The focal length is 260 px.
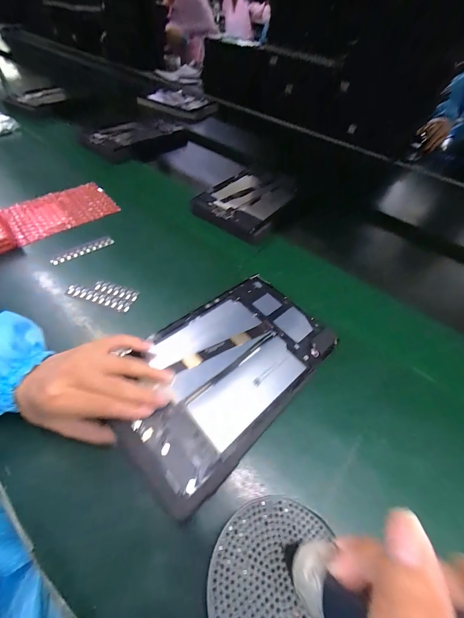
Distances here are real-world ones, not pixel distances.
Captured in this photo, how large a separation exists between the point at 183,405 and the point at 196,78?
1428 mm

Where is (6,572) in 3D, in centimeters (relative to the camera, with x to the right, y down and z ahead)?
(-21.9, 25.7, 25.3)

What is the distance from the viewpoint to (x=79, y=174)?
690mm

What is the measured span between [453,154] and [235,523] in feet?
3.87

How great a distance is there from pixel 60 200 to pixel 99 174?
0.23 meters

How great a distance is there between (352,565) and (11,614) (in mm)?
340

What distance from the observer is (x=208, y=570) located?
0.697 ft

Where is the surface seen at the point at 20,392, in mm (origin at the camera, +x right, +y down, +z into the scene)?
(-189, 75, 234)

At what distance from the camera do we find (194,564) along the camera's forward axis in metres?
0.22

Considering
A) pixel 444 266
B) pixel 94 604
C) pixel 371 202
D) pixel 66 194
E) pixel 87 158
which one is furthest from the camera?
pixel 371 202

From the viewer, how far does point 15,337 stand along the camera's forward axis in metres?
0.25

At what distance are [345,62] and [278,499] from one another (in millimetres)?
1148

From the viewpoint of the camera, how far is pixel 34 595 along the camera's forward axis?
0.26 m

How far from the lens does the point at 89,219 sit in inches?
18.60

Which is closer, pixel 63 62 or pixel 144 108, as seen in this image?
pixel 144 108

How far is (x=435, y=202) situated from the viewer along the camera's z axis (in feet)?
3.06

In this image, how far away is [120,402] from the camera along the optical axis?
232mm

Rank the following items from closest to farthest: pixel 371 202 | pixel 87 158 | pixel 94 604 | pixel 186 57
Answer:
pixel 94 604, pixel 87 158, pixel 371 202, pixel 186 57

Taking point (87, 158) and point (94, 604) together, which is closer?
point (94, 604)

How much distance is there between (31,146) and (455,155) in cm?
124.9

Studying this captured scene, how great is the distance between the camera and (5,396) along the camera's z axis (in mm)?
238

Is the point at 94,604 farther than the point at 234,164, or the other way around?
the point at 234,164

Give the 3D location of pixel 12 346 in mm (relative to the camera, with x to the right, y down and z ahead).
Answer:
(-206, 35, 245)
